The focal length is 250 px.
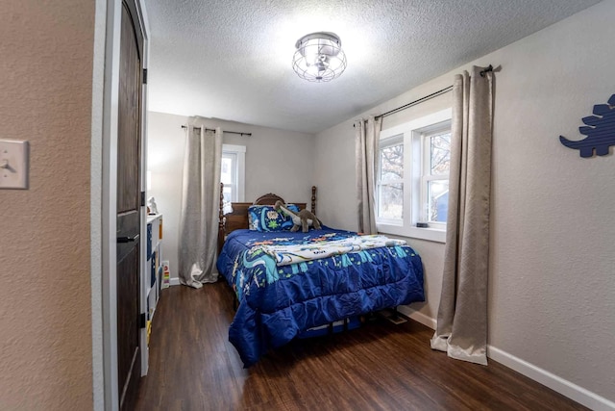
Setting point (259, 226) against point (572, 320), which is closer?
point (572, 320)

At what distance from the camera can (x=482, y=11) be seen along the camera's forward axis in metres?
1.50

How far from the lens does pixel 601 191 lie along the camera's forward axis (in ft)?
4.68

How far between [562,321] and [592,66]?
59.7 inches

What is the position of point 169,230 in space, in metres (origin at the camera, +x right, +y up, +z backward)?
(-1.86, -0.34, -3.41)

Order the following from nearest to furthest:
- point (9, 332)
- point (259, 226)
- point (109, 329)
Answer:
1. point (9, 332)
2. point (109, 329)
3. point (259, 226)

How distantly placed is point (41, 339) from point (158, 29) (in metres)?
1.88

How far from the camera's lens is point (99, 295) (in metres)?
0.68

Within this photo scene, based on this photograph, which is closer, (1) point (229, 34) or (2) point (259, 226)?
(1) point (229, 34)

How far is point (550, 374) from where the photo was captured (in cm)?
159

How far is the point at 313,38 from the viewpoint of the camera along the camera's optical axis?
1.72 meters

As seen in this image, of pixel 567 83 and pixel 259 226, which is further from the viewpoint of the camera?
pixel 259 226

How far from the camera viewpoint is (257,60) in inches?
80.4

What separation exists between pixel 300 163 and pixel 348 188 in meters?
1.12

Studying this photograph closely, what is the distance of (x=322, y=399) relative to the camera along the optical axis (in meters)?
1.45

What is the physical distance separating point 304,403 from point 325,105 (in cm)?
280

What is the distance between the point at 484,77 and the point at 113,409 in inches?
109

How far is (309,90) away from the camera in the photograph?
2.61m

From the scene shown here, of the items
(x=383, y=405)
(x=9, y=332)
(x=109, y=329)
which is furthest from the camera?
(x=383, y=405)

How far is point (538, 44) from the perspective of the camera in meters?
1.68

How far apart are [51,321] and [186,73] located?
2.28 meters

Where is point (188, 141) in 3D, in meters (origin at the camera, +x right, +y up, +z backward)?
(-1.56, 0.84, -3.33)

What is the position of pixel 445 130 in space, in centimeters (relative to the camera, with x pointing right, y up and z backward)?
(132, 72, -242)
